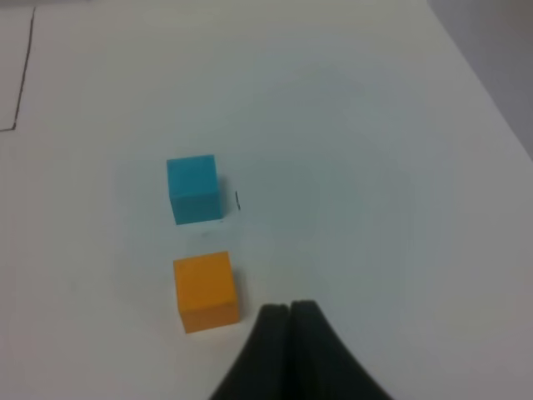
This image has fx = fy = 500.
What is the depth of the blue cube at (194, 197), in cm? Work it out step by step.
Real span: about 5.4 cm
Edge pixels: (189, 157), (198, 221)
Span in pixels = sqrt((198 - 189)^2 + (221 - 157)^2) = 65 px
Distance from the camera = focal length * real span / span in pixels = 500 * 5.4 / 65 = 41.5 cm
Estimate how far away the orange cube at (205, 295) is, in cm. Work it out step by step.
Real span: about 5.3 cm
Edge pixels: (198, 256), (212, 327)
Span in pixels = sqrt((212 - 198)^2 + (327 - 256)^2) = 72 px
Distance from the camera = focal length * real span / span in pixels = 500 * 5.3 / 72 = 36.8 cm
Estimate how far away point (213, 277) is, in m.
0.355
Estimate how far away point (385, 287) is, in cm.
39.5
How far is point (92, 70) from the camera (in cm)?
55.3
